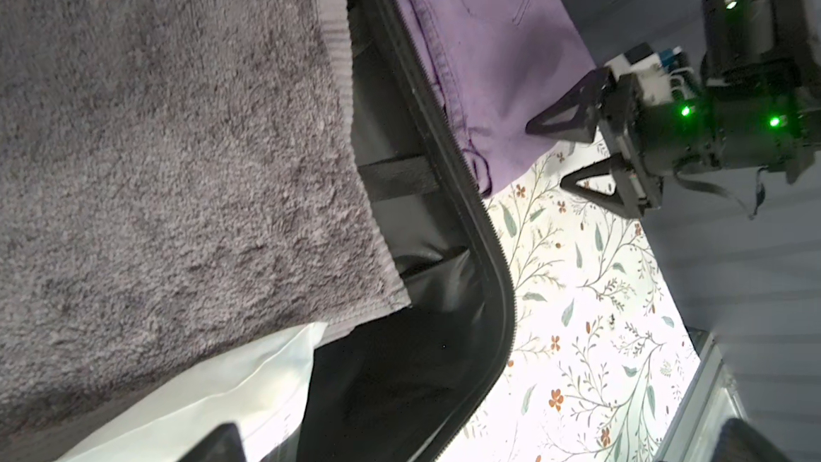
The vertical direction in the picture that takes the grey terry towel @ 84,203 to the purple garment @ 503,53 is up.
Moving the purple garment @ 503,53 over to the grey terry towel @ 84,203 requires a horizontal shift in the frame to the left.
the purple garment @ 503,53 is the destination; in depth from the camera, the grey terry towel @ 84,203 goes farther
